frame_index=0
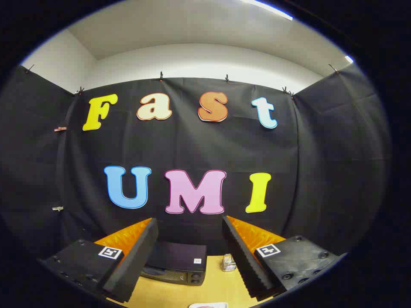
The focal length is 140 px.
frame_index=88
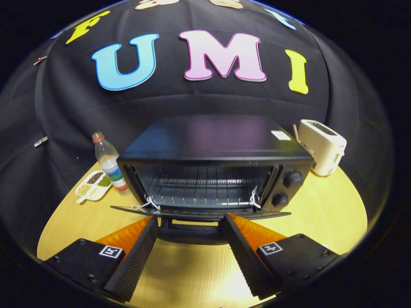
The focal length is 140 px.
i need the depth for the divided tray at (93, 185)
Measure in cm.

34.9

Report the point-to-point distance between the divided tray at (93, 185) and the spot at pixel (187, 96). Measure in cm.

56.4

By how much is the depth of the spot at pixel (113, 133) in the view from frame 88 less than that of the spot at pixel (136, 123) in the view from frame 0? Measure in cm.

17.6

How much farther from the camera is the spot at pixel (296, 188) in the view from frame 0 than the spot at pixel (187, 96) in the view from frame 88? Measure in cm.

28.4

